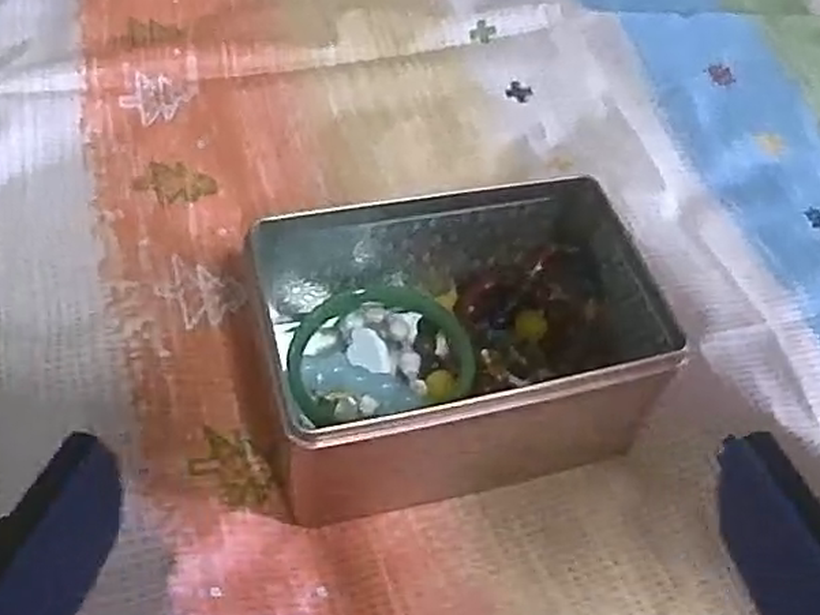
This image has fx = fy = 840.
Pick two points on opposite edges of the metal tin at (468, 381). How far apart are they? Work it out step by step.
Real size ≈ 11.2 cm
Opposite edges: (432, 197), (490, 487)
Apparent size = √((490 - 432)² + (487 - 197)²) = 296 px
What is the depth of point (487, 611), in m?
0.27
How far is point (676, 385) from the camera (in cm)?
33.8
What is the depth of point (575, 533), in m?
0.29
